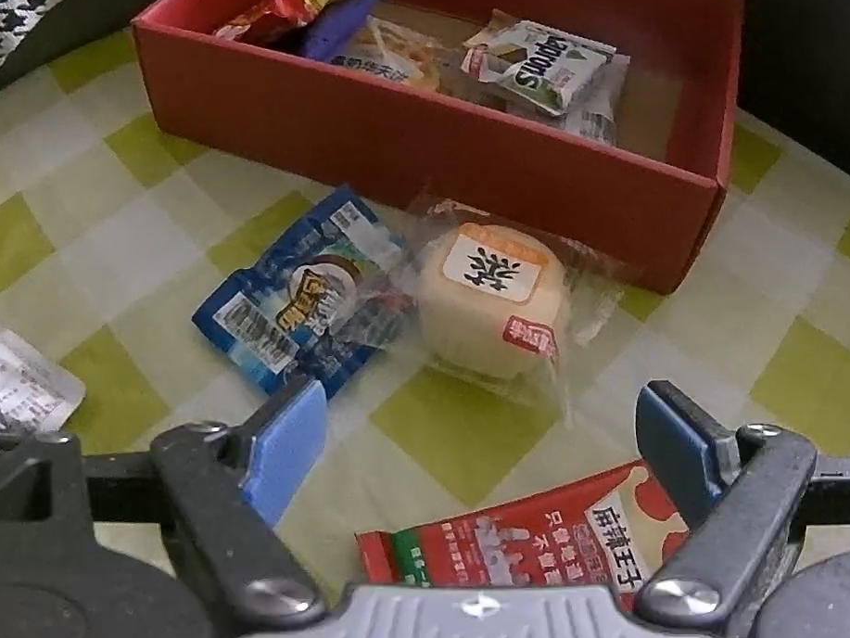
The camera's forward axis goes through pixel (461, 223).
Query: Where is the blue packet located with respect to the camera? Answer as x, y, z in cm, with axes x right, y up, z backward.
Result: (-6.7, -2.9, -26.9)
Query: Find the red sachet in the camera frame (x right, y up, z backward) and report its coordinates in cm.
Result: (1.8, -10.6, -22.1)
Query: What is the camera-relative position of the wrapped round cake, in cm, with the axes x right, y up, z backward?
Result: (0.7, -2.5, -24.3)
